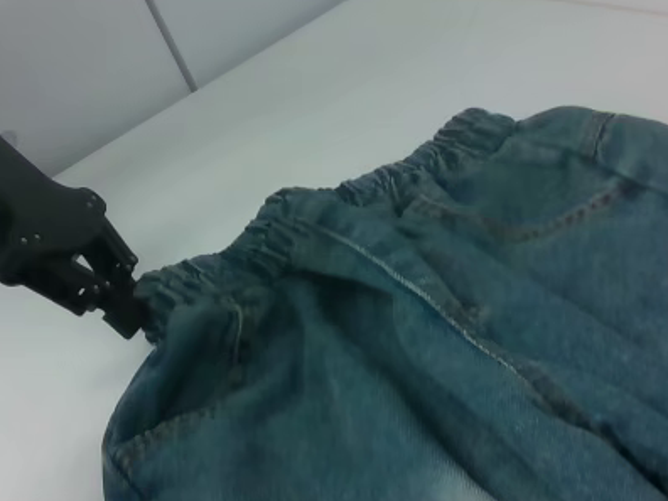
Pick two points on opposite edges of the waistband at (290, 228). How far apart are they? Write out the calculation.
True size ≈ 22.6 cm
Opposite edges: (147, 304), (504, 116)
Size in pixels = √((504 − 147)² + (304 − 116)²) = 403 px
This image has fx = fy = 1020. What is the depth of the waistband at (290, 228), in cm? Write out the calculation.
Depth = focal length × true size ÷ size in pixels = 1020 × 22.6 ÷ 403 = 57.2 cm
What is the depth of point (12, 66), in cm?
81.4
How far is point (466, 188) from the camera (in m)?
0.533
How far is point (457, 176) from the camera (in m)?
0.543
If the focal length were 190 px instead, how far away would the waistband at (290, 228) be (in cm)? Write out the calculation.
Depth = focal length × true size ÷ size in pixels = 190 × 22.6 ÷ 403 = 10.7 cm
